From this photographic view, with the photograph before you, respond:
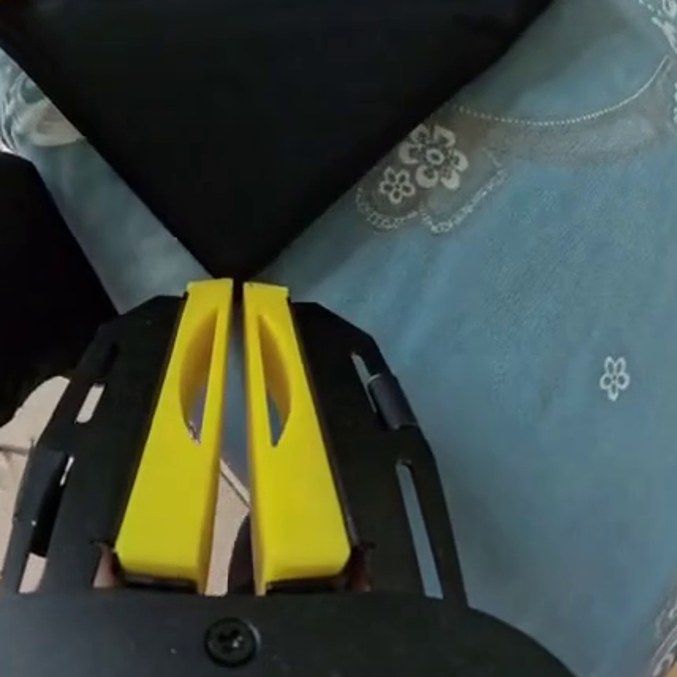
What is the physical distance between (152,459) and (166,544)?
16 mm

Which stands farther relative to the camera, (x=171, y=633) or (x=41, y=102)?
(x=41, y=102)

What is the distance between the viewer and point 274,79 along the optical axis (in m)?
0.220

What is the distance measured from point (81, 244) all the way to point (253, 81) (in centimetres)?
13.4

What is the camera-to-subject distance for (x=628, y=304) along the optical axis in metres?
0.254

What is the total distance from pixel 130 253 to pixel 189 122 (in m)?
0.079

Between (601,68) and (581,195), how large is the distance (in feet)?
0.407

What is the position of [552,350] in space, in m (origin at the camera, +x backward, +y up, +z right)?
(-0.238, -0.008, 0.120)

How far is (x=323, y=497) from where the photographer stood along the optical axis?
0.236 feet

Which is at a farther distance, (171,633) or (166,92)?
(166,92)

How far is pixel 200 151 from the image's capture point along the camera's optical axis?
8.37 inches

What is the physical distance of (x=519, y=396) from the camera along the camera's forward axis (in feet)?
0.760

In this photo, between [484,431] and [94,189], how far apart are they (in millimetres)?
247

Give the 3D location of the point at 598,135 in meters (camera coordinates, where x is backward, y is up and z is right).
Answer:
(-0.265, 0.131, 0.186)

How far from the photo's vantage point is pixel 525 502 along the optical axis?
9.31 inches

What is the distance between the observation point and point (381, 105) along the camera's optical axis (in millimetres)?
231

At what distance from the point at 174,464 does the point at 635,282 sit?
11.56 inches

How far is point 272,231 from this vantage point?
8.54 inches

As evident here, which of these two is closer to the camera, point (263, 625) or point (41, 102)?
point (263, 625)

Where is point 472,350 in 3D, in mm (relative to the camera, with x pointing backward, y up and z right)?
(-229, -7, 69)

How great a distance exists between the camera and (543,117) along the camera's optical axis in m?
0.259
